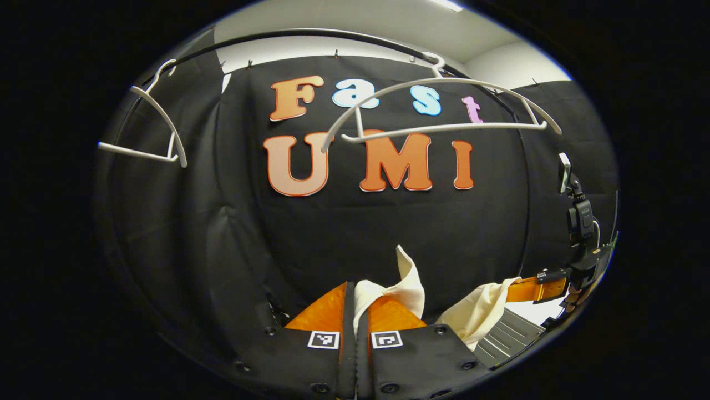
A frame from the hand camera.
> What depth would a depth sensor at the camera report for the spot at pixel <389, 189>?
Along the camera's viewing axis, the spot at pixel <389, 189> is 75.7 centimetres out.
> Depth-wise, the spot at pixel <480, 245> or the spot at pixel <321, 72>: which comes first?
The nearer to the camera, of the spot at pixel <480, 245> and the spot at pixel <321, 72>, is the spot at pixel <321, 72>.
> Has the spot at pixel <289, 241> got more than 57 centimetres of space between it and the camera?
yes
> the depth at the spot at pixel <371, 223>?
From where the picture was taken, the spot at pixel <371, 223> is about 77.4 centimetres away.
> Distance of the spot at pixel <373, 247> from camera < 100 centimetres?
yes
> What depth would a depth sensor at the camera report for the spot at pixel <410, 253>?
Looking through the camera, the spot at pixel <410, 253> is about 82.6 centimetres away.
